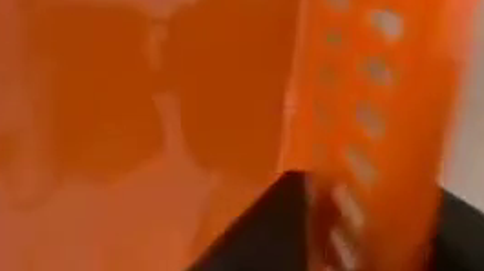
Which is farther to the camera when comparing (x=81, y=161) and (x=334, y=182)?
(x=81, y=161)

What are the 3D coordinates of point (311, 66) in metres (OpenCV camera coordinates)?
(0.015, -0.015, 0.123)

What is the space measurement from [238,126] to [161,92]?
0.019m

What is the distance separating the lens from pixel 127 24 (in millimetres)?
129

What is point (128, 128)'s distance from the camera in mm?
136

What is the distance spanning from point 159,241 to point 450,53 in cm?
8.8

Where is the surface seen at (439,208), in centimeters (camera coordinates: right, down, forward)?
(2.9, 1.1, 8.6)

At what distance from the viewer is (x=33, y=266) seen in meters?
0.148

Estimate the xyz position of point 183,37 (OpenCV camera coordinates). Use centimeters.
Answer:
(-1.2, -2.1, 12.8)

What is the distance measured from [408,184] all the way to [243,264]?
2.7cm

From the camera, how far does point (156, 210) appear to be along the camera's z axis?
0.458 ft

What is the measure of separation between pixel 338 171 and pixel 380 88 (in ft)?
0.065

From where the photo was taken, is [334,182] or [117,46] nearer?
[334,182]

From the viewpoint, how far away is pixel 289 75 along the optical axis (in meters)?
0.128

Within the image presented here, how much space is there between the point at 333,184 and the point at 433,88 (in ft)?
0.105

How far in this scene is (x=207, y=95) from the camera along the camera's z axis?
0.131 metres

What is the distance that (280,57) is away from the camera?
127mm

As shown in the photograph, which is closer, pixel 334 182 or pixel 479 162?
pixel 334 182

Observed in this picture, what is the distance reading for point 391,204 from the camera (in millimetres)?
84

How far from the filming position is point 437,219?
8.3cm

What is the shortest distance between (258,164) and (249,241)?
0.189 feet
